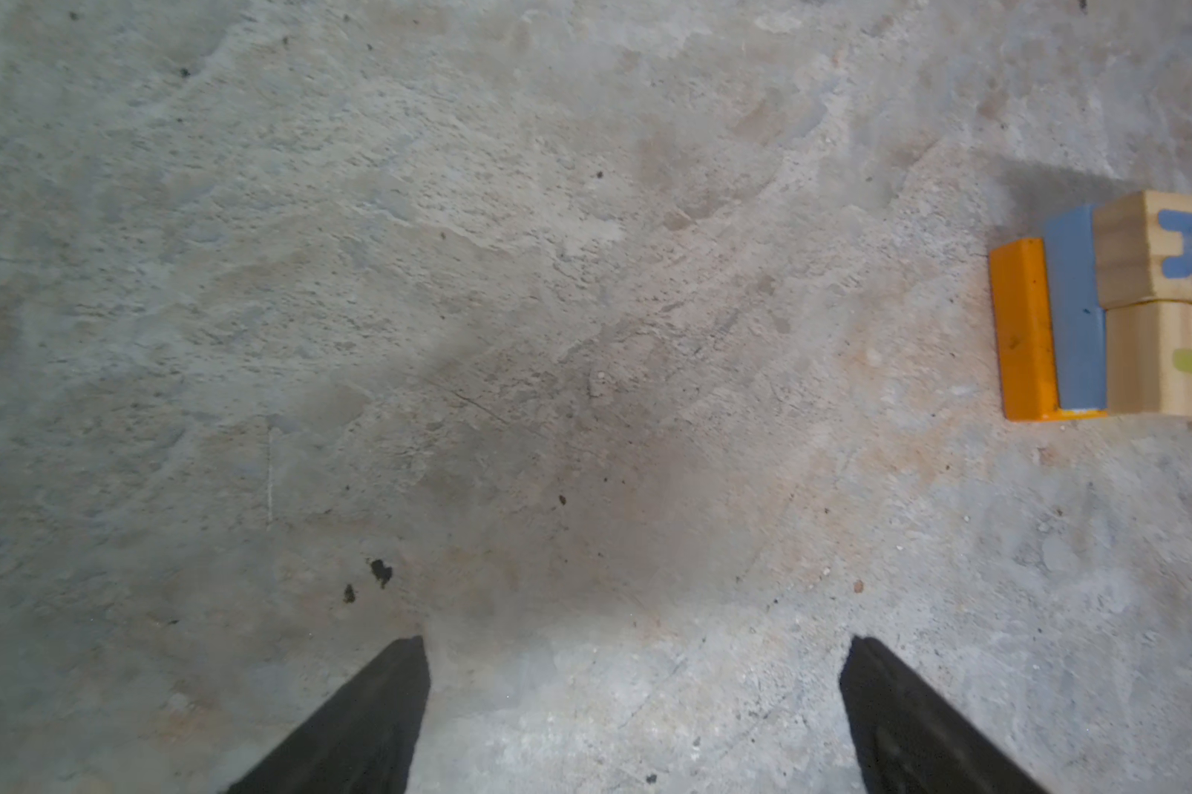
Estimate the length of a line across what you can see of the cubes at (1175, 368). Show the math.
Real span ≈ 3.0 cm
Edge pixels: (1175, 302), (1175, 415)
Span in pixels = 415 - 302 = 113 px
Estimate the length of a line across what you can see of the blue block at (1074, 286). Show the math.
Real span ≈ 6.0 cm
Edge pixels: (1068, 211), (1086, 409)
Span in pixels = √((1086 - 1068)² + (409 - 211)²) = 199 px
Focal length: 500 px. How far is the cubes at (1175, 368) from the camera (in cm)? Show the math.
Depth = focal length · real span / span in pixels = 500 · 3.0 / 113 = 13.3 cm
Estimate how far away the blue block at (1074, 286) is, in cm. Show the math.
Depth = focal length · real span / span in pixels = 500 · 6.0 / 199 = 15.1 cm
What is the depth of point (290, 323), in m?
0.132
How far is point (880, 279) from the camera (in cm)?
17.1
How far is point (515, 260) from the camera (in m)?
0.145
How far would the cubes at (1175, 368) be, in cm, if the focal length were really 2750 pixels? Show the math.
Depth = focal length · real span / span in pixels = 2750 · 3.0 / 113 = 73.0 cm
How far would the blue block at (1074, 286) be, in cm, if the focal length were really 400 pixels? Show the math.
Depth = focal length · real span / span in pixels = 400 · 6.0 / 199 = 12.1 cm
